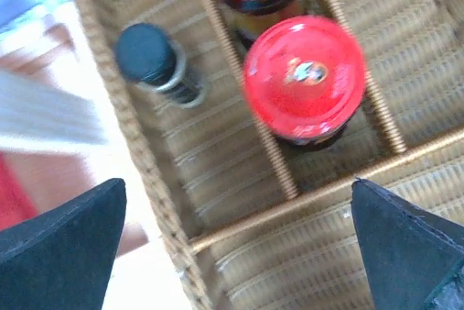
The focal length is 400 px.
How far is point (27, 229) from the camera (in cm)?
9.4
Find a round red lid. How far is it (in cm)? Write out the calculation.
Position in the image: (305, 61)
Edge pixels: (262, 119), (348, 34)
Apparent span = sqrt((348 - 262)**2 + (119 - 34)**2) = 121 px
Physical span ~ 6.6 cm
Distance = focal length * physical span / apparent span = 400 * 6.6 / 121 = 21.8 cm
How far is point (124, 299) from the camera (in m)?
0.365
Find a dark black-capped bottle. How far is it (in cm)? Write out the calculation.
Position in the image: (154, 67)
Edge pixels: (150, 90), (174, 41)
Apparent span = sqrt((174 - 150)**2 + (90 - 41)**2) = 55 px
Physical span ~ 3.7 cm
Distance = focal length * physical span / apparent span = 400 * 3.7 / 55 = 26.9 cm
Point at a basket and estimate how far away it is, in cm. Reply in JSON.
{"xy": [463, 75], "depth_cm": 32.5}
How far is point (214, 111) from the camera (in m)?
0.360
